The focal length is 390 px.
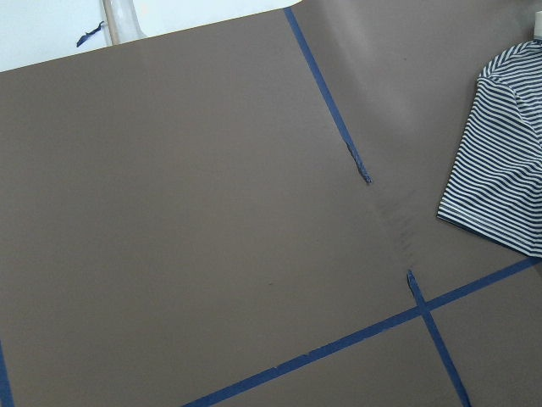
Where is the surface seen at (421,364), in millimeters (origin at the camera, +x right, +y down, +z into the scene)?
(152, 160, 399)

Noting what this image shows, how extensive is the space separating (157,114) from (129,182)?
0.085 meters

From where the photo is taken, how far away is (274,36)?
490 mm

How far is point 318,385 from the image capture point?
383 mm

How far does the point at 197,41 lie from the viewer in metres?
0.475

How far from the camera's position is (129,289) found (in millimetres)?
387

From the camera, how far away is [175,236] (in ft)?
1.335

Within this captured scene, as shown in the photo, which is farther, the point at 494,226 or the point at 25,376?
the point at 494,226

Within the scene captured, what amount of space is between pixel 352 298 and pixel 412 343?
0.245ft

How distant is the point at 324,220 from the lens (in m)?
0.430

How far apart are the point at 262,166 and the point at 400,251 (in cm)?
17.7

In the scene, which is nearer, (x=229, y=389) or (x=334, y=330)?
(x=229, y=389)

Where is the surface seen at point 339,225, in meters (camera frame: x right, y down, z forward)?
(0.074, 0.022, 0.430)

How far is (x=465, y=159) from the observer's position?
0.471 metres

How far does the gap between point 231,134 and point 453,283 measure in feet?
0.965

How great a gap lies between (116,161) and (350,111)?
27.3cm

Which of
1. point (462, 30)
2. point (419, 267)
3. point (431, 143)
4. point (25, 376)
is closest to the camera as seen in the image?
point (25, 376)

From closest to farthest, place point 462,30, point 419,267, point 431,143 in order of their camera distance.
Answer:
point 419,267
point 431,143
point 462,30

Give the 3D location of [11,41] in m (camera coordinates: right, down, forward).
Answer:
(-0.362, -0.229, 0.545)

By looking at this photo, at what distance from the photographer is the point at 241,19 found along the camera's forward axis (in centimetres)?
49.2

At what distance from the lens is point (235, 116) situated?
45.3 cm

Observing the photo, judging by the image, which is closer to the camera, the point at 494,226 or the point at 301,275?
the point at 301,275

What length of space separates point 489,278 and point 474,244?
0.040 metres
